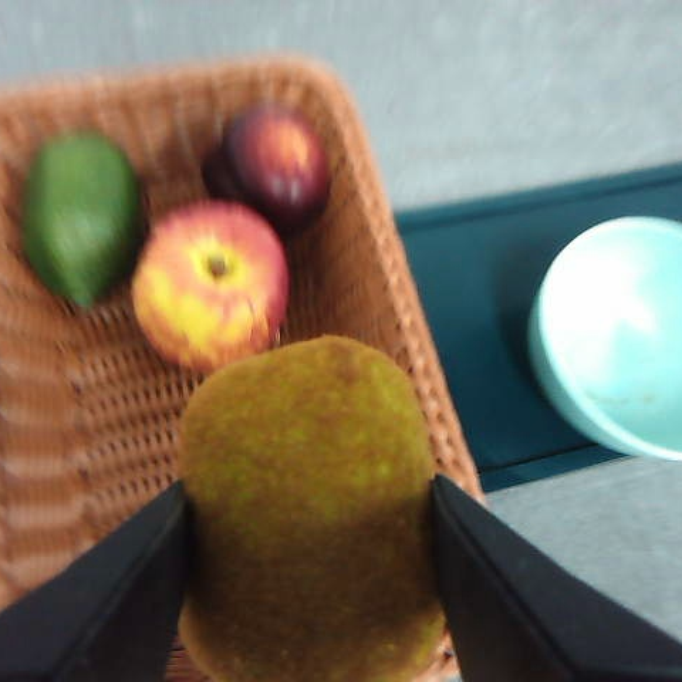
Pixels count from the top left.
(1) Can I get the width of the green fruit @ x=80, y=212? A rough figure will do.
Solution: The green fruit @ x=80, y=212: about 5 cm.
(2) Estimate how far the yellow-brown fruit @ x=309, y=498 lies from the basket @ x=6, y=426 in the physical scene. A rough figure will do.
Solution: Around 20 cm, point to point.
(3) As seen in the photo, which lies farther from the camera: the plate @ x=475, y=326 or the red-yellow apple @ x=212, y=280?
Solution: It's the plate.
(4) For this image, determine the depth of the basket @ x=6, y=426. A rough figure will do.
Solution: The depth is 26 cm.
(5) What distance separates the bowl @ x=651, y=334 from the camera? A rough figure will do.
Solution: Estimated at 36 cm.
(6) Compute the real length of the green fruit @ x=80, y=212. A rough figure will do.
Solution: I'd guess 8 cm.
